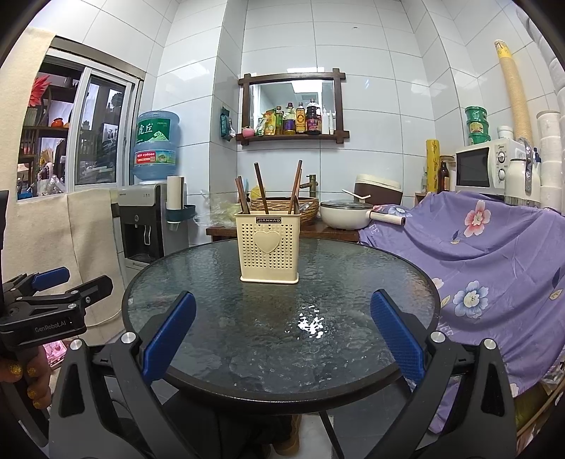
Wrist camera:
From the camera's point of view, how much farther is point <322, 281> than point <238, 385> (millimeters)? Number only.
294
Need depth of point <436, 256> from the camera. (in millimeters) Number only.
716
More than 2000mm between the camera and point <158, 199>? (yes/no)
no
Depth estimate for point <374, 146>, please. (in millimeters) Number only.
1332
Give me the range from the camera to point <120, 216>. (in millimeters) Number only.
979
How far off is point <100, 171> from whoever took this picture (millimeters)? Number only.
891
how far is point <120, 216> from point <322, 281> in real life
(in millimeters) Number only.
1134
